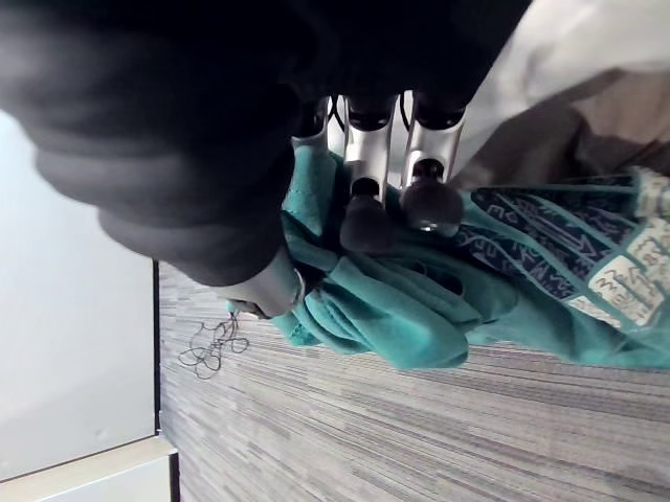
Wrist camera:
camera-to-spot at (384, 417) distance	74.8 centimeters
lens-to-spot at (406, 480) distance	70.0 centimeters
depth reading for the spot at (496, 378)	57.3 centimeters
estimated 3D distance, the spot at (496, 378) to the spot at (321, 67)	63.8 centimeters
